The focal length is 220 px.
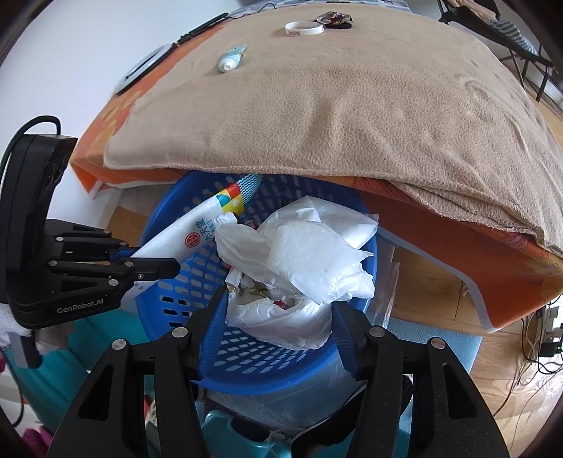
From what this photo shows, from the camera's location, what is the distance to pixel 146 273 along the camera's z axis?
139 mm

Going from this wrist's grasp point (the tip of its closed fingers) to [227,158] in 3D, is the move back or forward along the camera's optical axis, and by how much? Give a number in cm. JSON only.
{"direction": "forward", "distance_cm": 2.6}

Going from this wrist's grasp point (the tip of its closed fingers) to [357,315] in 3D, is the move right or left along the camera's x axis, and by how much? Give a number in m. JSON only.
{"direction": "right", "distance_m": 0.035}

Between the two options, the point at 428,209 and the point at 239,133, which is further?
the point at 239,133

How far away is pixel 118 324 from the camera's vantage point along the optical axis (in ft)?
0.945

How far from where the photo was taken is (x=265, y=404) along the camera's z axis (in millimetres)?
324

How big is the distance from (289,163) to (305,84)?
9.4 centimetres

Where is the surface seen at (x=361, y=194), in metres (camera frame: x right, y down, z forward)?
(0.071, -0.034, 0.171)

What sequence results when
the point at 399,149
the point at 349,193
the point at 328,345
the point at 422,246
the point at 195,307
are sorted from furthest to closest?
the point at 195,307
the point at 422,246
the point at 349,193
the point at 328,345
the point at 399,149

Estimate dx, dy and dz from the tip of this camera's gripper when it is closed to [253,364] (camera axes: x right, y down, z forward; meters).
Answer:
(-0.026, 0.103, 0.072)

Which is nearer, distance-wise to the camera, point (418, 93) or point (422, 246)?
point (418, 93)

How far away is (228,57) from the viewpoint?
0.192 m

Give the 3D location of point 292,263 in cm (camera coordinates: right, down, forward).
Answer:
(0.7, 1.3, 9.7)

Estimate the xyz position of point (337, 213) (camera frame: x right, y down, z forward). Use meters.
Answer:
(0.039, -0.013, 0.135)

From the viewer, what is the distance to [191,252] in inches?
6.99

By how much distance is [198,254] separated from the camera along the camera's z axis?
12.24 inches

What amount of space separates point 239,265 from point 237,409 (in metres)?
0.413

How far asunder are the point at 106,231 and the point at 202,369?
0.539ft

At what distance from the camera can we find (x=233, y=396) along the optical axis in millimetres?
345

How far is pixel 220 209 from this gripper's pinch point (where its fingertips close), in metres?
0.091

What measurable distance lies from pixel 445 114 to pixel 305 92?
0.122 metres

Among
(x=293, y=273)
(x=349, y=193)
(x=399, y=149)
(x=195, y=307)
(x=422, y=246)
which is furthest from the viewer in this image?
(x=195, y=307)

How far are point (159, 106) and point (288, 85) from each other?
19.2 cm

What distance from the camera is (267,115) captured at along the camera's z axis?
6.13 inches

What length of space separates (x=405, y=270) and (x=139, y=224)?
765 mm

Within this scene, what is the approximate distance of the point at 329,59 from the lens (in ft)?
0.549

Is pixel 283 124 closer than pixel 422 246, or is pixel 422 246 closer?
pixel 283 124
